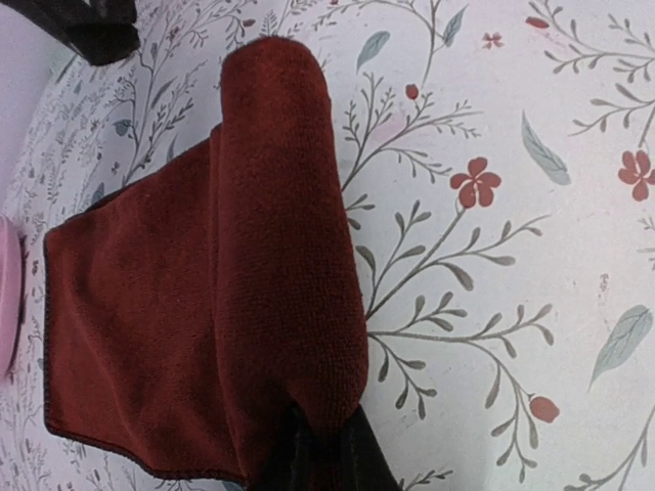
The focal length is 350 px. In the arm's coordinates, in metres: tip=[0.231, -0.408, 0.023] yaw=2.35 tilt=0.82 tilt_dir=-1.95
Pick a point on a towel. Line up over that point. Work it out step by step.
Towel: at (206, 326)
Spot straight below the gripper: (347, 406)
Error right in the picture ≈ -0.053 m
Error up in the picture ≈ 0.028 m
Picture right, in the arm's axes = (cos(yaw), sin(yaw)) = (cos(2.35), sin(2.35)) = (-0.703, 0.711)
Picture up, in the arm's axes = (-sin(yaw), cos(yaw)) = (-0.711, -0.703)
Move = error right * picture right + error up * picture up = -0.053 * (-0.703, 0.711) + 0.028 * (-0.711, -0.703) = (0.017, -0.057) m
Goal = tip + move = (0.231, -0.408) + (0.017, -0.057) = (0.248, -0.465) m
Length of the move = sqrt(0.017^2 + (-0.057)^2) = 0.059 m
Lined up before moving (within 0.02 m)? 0.059 >= 0.02, so no
